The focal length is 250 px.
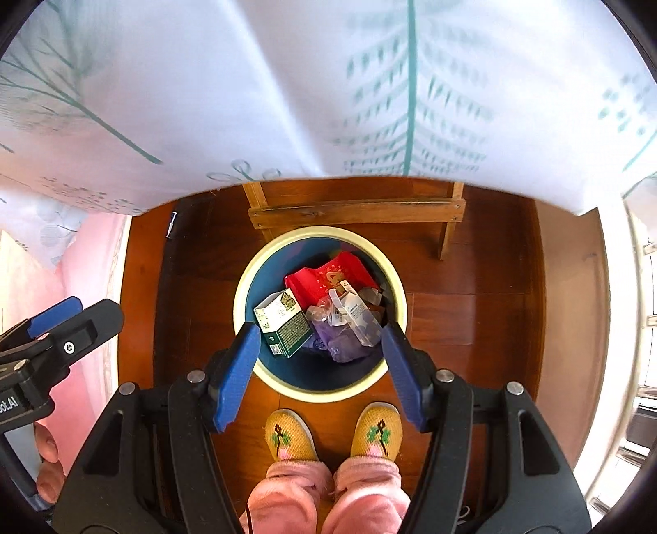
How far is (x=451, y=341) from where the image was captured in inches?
20.16

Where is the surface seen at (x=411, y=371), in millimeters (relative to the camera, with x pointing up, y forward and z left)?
(-43, 86, -34)

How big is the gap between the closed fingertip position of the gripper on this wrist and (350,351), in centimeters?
32.6

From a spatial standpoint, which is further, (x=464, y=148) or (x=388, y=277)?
(x=388, y=277)

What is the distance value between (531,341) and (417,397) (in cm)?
60.4

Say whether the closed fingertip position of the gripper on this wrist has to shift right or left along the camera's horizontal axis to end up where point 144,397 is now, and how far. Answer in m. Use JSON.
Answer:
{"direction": "left", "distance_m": 0.067}

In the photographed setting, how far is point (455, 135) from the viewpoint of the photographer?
0.249ft

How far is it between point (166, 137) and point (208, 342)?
2.272ft

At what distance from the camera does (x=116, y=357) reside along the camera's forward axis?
1.105 ft

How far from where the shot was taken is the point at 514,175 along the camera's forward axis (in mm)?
88

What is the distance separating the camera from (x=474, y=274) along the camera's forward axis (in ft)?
1.737

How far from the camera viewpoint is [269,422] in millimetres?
491

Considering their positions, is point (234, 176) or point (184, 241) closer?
point (234, 176)

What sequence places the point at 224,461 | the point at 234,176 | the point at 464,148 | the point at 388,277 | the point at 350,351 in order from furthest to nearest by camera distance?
the point at 224,461 > the point at 350,351 > the point at 388,277 > the point at 234,176 > the point at 464,148

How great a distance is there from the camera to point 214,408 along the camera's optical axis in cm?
6.9

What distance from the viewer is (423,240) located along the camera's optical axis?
57.0cm

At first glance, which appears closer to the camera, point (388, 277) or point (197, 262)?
point (388, 277)

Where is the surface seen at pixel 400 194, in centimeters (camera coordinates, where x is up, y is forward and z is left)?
(16.1, 61.5, -20.2)

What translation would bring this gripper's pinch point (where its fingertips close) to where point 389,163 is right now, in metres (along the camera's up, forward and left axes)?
(0.077, -0.028, -0.028)

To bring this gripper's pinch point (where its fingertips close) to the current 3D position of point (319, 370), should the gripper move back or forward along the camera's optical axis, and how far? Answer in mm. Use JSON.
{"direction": "forward", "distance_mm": 265}

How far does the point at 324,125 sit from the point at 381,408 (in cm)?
55.7

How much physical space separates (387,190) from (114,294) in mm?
671

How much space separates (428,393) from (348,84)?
0.103 m

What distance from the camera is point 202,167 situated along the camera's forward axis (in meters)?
0.107

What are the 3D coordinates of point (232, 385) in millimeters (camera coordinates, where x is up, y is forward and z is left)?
(-50, 85, 35)

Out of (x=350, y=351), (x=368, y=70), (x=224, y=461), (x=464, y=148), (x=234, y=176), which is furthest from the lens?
(x=224, y=461)

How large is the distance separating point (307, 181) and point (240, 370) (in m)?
0.635
